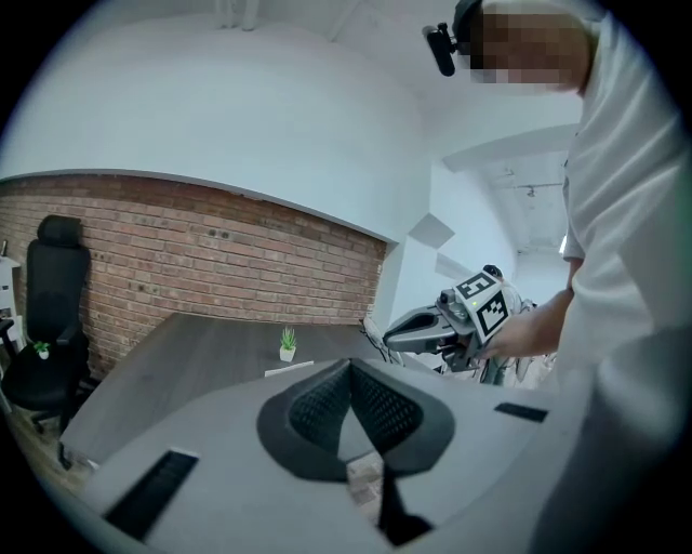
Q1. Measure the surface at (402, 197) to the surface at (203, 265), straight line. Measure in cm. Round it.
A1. 134

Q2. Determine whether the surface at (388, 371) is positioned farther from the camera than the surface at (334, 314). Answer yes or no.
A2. No

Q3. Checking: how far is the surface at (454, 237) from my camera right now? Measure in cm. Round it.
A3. 148

